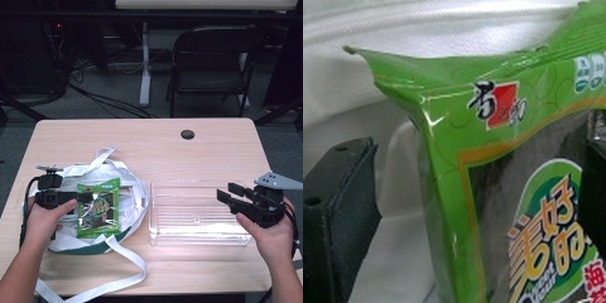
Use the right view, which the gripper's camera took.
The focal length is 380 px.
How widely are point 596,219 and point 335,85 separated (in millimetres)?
84

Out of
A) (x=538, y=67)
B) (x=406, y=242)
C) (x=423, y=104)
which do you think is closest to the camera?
(x=423, y=104)

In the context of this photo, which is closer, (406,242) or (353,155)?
(353,155)

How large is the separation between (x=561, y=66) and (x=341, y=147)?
0.233ft

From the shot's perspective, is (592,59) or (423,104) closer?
(423,104)

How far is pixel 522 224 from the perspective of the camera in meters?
0.120

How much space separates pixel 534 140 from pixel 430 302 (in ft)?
0.220

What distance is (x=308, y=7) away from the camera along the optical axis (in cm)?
9.7

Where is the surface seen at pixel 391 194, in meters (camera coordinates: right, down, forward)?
(-0.023, 0.016, 0.142)

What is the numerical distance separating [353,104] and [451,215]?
52mm

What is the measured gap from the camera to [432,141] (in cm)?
9.4

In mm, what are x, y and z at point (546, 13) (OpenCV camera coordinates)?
(35, -53, 148)

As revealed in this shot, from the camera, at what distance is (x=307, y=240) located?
73 millimetres

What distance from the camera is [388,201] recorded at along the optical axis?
142mm

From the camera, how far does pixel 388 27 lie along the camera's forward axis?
118 mm

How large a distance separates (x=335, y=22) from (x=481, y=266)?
0.260ft

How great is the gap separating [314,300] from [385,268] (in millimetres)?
61

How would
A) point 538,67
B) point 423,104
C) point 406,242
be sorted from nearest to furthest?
1. point 423,104
2. point 538,67
3. point 406,242

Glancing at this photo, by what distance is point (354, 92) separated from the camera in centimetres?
12.4

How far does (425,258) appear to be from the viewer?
0.459ft

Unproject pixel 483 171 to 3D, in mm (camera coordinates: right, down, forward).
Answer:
(8, 6, 106)

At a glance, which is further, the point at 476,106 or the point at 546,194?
the point at 546,194

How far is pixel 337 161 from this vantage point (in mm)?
91
